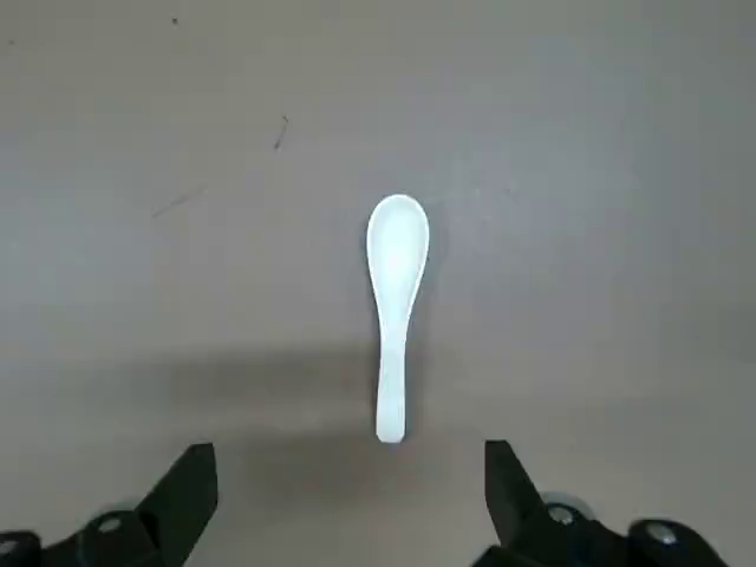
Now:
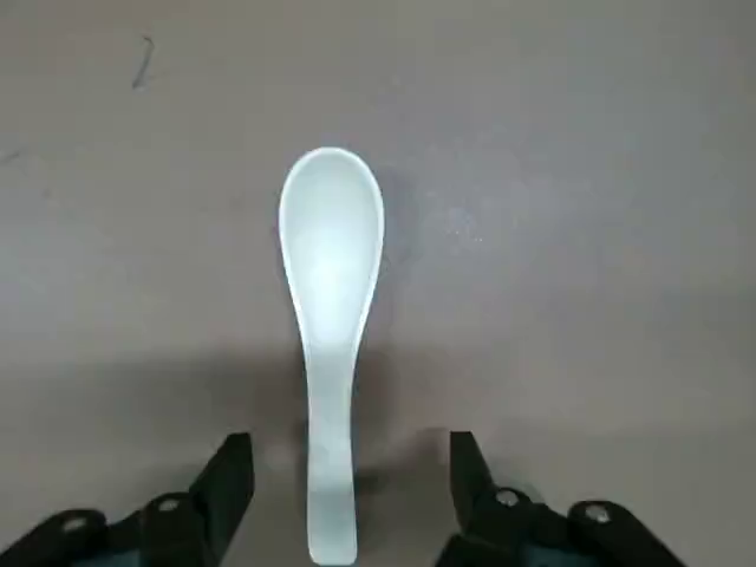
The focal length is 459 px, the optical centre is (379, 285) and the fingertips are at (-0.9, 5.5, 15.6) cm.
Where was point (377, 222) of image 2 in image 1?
[424, 245]
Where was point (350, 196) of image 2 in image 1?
[409, 228]
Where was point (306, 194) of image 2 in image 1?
[383, 226]
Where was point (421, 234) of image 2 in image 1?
[452, 249]
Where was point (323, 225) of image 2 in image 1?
[391, 247]
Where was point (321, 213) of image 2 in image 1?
[391, 239]
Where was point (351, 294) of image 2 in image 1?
[406, 287]
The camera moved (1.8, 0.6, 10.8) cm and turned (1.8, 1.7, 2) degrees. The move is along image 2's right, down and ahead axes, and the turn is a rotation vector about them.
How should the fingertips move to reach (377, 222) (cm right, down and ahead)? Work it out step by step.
In image 1: (424, 245)
Lens distortion: small
With the camera's turn undone = (424, 245) rotated by (-1.8, -1.7, -2) degrees = (409, 258)
Disparity in y = 258 − 222 = 36 px
Pixels from centre = 258 − 285 = -27 px
Depth = (focal length × move down − pixels from centre × move ahead) / disparity = (459 × 0.6 − (-27) × 10.8) / 36 = (275.4 − (-291.6)) / 36 = 567 / 36 = 15.8 cm
Right of the camera = (x − centre x) × depth / focal length = (377 − 379) × 15.8 / 459 = -0.1 cm
Down from the camera = (y − centre y) × depth / focal length = (222 − 285) × 15.8 / 459 = -2.2 cm
Offset = (right, down, depth) − fingertips = (-0.1, -2.2, 15.8) − (-0.9, 5.5, 15.6) = (0.8, -7.7, 0.2) cm
Between the fingers? no
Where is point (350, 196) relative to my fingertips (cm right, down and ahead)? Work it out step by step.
In image 1: (409, 228)
Lens distortion: small
With the camera's turn undone = (409, 228) rotated by (-1.8, -1.7, -2) degrees = (394, 242)
Disparity in y = 242 − 196 = 46 px
Pixels from centre = 242 − 285 = -43 px
Depth = (focal length × move down − pixels from centre × move ahead) / disparity = (459 × 0.6 − (-43) × 10.8) / 46 = (275.4 − (-464.4)) / 46 = 739.8 / 46 = 16.1 cm
Right of the camera = (x − centre x) × depth / focal length = (350 − 379) × 16.1 / 459 = -1.0 cm
Down from the camera = (y − centre y) × depth / focal length = (196 − 285) × 16.1 / 459 = -3.1 cm
Offset = (right, down, depth) − fingertips = (-1.0, -3.1, 16.1) − (-0.9, 5.5, 15.6) = (-0.1, -8.6, 0.5) cm
Between the fingers? no
